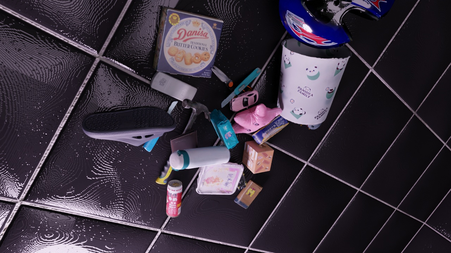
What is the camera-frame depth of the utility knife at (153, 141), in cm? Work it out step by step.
Edges: (177, 102), (145, 150)
Actual size across the line of sight ≈ 18.9 cm
Apparent size = √((177 − 145)² + (150 − 102)²) = 58 px
Focal length ≈ 320 px
Depth = focal length × actual size ÷ apparent size = 320 × 18.9 ÷ 58 = 104.3 cm
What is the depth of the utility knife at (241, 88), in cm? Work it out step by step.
Edges: (221, 106), (260, 68)
Actual size across the line of sight ≈ 18.5 cm
Apparent size = √((260 − 221)² + (106 − 68)²) = 54 px
Depth = focal length × actual size ÷ apparent size = 320 × 18.5 ÷ 54 = 109.6 cm
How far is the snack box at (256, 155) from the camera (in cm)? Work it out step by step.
Edges: (254, 141), (254, 173)
Actual size across the line of sight ≈ 12.8 cm
Apparent size = 173 − 141 = 32 px
Depth = focal length × actual size ÷ apparent size = 320 × 12.8 ÷ 32 = 128.0 cm
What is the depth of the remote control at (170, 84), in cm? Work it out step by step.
Edges: (152, 78), (193, 97)
Actual size across the line of sight ≈ 14.4 cm
Apparent size = √((193 − 152)² + (97 − 78)²) = 45 px
Depth = focal length × actual size ÷ apparent size = 320 × 14.4 ÷ 45 = 102.4 cm
